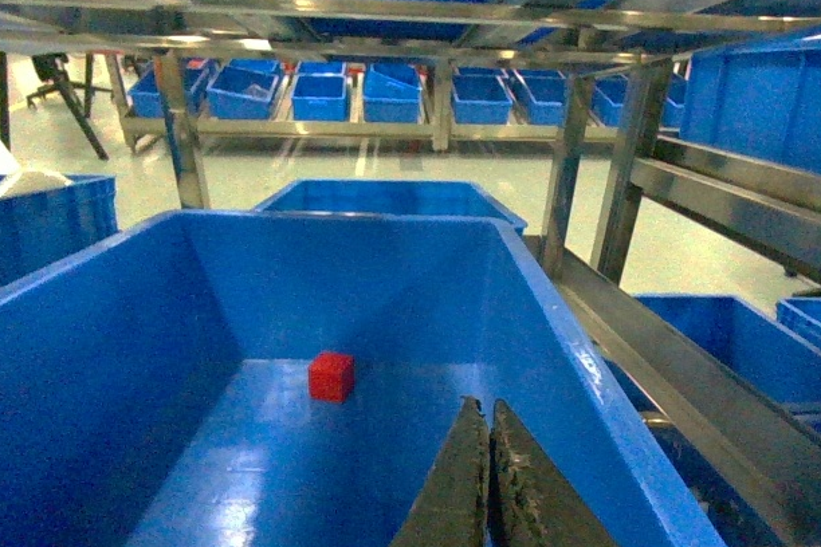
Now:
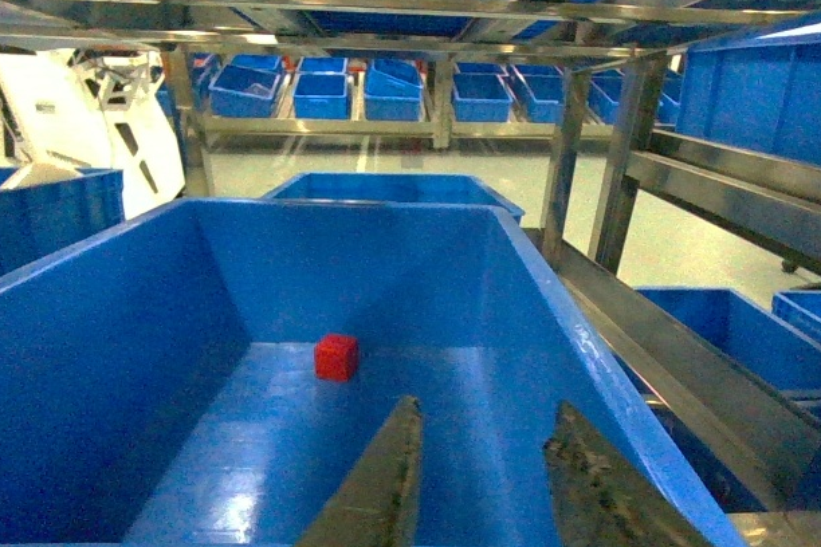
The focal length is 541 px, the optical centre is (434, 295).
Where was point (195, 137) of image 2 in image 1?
[187, 141]
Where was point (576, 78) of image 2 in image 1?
[578, 83]
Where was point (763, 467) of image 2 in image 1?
[779, 496]
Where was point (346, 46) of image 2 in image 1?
[343, 52]
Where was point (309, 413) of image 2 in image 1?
[302, 438]
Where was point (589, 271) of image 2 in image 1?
[591, 281]
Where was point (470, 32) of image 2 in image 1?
[470, 37]
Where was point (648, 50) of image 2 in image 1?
[654, 56]
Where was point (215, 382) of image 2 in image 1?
[205, 402]
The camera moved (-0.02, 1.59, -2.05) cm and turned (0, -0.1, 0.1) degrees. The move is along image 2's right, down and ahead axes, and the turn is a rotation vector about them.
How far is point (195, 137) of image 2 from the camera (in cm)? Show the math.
Same point in image 1: (187, 141)
Lens distortion: small
Corrected for the turn = (187, 141) rotated by (0, 0.1, -0.1) degrees = (188, 142)
Disparity in x = 188 − 195 = -7 px, too small to triangulate
Depth by eye ≈ 92.4 cm
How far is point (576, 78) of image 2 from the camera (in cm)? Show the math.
Same point in image 1: (578, 83)
Lens distortion: small
Corrected for the turn = (578, 83) rotated by (0, 0.1, -0.1) degrees = (579, 83)
Disparity in y = 83 − 78 = 5 px, too small to triangulate
Depth by eye ≈ 91.9 cm
